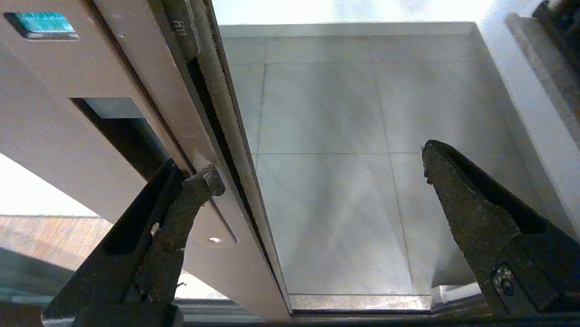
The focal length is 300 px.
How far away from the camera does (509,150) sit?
1.266 metres

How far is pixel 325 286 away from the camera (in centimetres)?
109.3

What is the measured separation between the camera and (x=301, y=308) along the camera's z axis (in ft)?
3.538

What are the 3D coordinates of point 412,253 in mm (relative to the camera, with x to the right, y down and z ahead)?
(461, 341, 1120)

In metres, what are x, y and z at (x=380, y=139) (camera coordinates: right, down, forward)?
(0.404, -0.106, 1.345)

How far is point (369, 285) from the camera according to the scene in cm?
108.1

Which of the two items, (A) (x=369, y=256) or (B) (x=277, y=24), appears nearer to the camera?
(A) (x=369, y=256)

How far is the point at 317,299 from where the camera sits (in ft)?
3.525

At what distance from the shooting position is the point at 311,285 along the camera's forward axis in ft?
3.606

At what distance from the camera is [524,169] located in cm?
122.7

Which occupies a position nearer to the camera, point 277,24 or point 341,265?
point 341,265

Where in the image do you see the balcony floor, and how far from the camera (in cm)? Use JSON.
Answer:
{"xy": [340, 157], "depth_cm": 132.1}

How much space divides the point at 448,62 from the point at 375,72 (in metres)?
0.379

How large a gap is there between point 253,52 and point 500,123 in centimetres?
125.6

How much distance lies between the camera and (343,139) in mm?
1363

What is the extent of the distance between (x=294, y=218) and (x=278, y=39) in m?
1.004

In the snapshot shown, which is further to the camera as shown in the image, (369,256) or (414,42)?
(414,42)

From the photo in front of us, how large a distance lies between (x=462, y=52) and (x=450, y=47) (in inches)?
2.52
